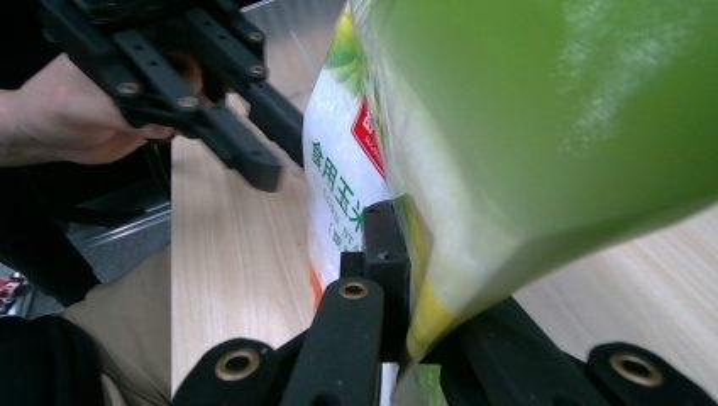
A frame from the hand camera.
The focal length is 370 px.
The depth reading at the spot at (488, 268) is 2.5 inches.
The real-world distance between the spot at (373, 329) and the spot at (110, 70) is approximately 6.5 inches.
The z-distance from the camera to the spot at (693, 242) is 8.4 inches.
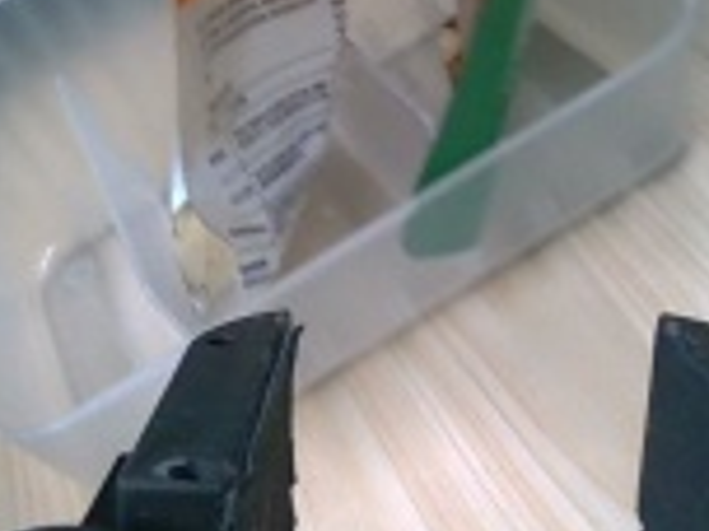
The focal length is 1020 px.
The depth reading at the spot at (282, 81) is 11.1 inches.
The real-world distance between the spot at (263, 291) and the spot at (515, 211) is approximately 3.0 inches.
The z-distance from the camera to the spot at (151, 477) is 2.8 inches.
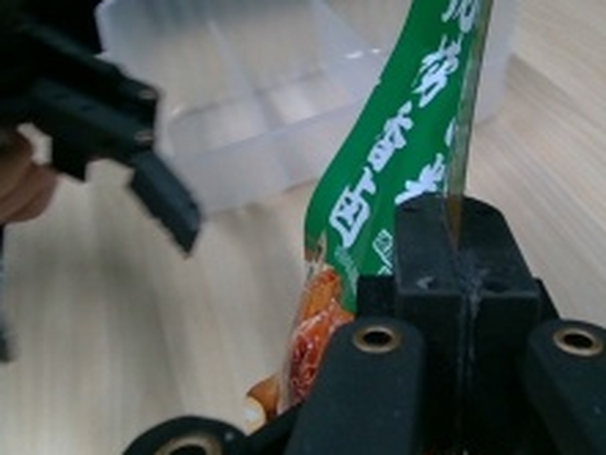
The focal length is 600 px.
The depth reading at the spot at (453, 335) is 3.0 inches.
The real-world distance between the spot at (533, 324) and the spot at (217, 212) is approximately 12.0 inches.
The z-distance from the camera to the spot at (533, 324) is 2.9 inches.
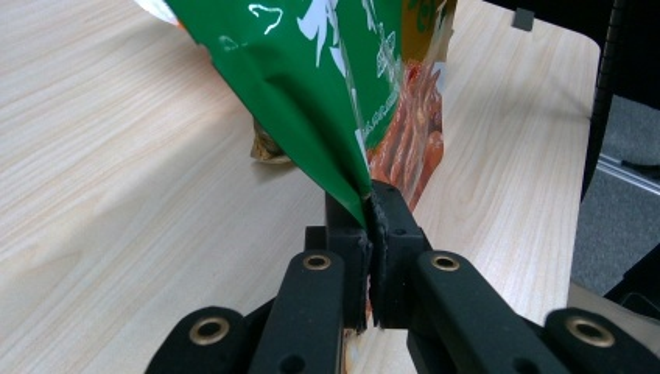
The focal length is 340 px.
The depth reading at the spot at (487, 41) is 13.7 inches.
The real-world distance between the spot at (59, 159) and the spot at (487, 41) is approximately 15.1 inches.
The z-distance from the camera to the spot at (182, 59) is 11.0 inches.
